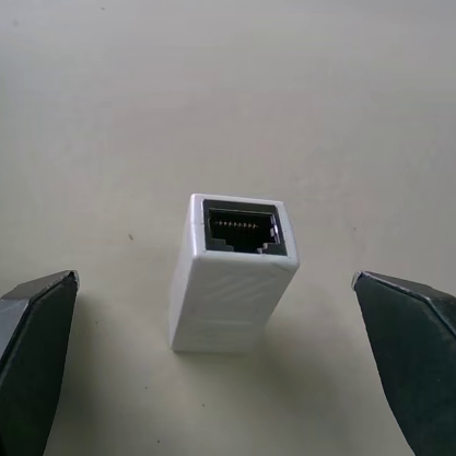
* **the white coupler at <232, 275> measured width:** 0.024 metres
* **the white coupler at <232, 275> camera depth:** 0.085 metres
